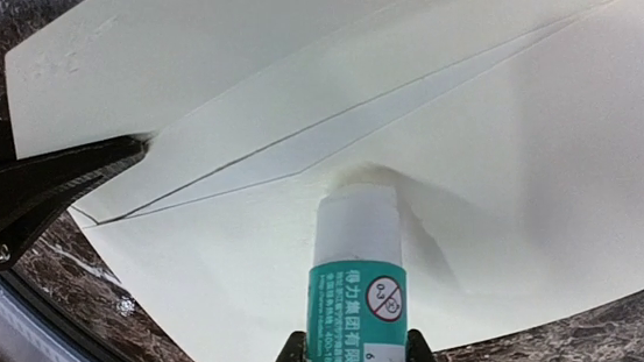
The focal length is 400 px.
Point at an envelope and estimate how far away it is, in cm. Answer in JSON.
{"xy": [476, 42], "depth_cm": 8.3}
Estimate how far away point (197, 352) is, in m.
0.164
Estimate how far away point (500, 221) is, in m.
0.102
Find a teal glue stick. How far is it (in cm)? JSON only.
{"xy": [358, 327], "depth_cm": 7.5}
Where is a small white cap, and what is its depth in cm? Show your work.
Position in the image: (358, 217)
Opposite edges: (316, 225), (399, 224)
Apparent size = √((399 - 316)² + (225 - 224)²) = 83 px
True size ≈ 2.0 cm
Distance = focal length × true size / apparent size = 400 × 2.0 / 83 = 9.6 cm
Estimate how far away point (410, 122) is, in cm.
9.5
